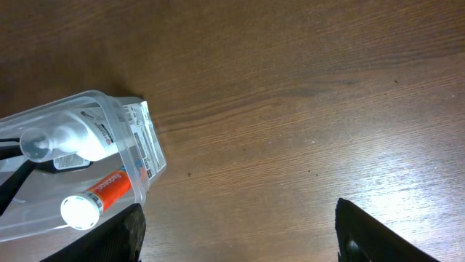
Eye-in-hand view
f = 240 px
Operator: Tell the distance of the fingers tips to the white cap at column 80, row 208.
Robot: Something like 0.170 m.
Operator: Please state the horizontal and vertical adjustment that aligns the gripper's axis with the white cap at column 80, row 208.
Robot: Move the gripper 0.129 m to the left and 0.073 m down.
